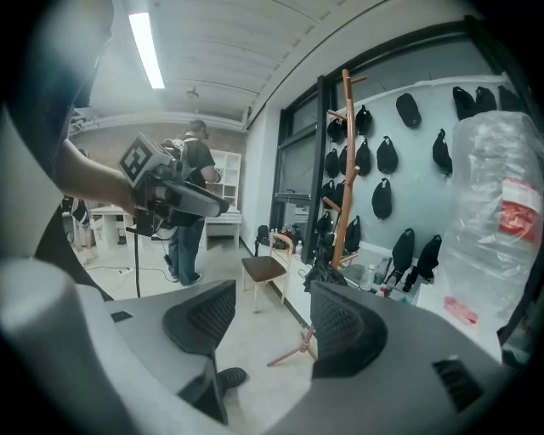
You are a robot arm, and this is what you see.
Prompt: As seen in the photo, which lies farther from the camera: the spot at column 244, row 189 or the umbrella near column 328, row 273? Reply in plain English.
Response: Looking at the spot at column 244, row 189 and the umbrella near column 328, row 273, the one further back is the spot at column 244, row 189.

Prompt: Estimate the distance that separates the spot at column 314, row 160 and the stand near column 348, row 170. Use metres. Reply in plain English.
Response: Taking depth into account, the spot at column 314, row 160 and the stand near column 348, row 170 are 0.98 metres apart.

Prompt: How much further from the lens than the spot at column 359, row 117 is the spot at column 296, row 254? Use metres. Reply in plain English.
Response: The distance from the camera to the spot at column 296, row 254 exceeds that to the spot at column 359, row 117 by 0.77 metres.

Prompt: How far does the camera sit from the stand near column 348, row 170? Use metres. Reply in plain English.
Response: The stand near column 348, row 170 sits 0.44 metres from the camera.

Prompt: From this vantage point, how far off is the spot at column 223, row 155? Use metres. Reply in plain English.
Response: The spot at column 223, row 155 lies at roughly 2.34 metres from the camera.

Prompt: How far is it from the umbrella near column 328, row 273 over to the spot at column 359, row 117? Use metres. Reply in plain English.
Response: The real-world distance between the umbrella near column 328, row 273 and the spot at column 359, row 117 is approximately 1.18 metres.

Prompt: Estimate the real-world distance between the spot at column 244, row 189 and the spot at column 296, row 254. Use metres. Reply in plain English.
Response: From the spot at column 244, row 189 to the spot at column 296, row 254 it is 1.74 metres.

